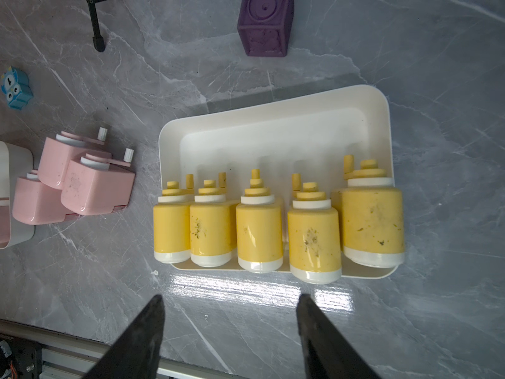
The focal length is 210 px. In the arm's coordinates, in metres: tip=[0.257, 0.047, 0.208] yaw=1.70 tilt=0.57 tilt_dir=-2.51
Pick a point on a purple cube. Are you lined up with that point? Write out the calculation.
Purple cube: at (266, 16)
Spot straight below the gripper: (267, 246)
Gap right in the picture ≈ -0.005 m
Gap up in the picture ≈ 0.231 m
Picture right, in the arm's axes = (cos(yaw), sin(yaw)) = (cos(1.70), sin(1.70)) = (-0.129, 0.992)
Picture up, in the arm's axes = (-sin(yaw), cos(yaw)) = (-0.992, -0.129)
Move = gap right × picture right + gap up × picture up = -0.005 × (-0.129, 0.992) + 0.231 × (-0.992, -0.129) = (-0.229, -0.035) m
Goal = tip + move = (0.257, 0.047) + (-0.229, -0.035) = (0.028, 0.012) m
Length of the move = √((-0.229)² + (-0.035)²) = 0.232 m
Lined up (within 0.02 m)? 0.232 ≥ 0.02, so no
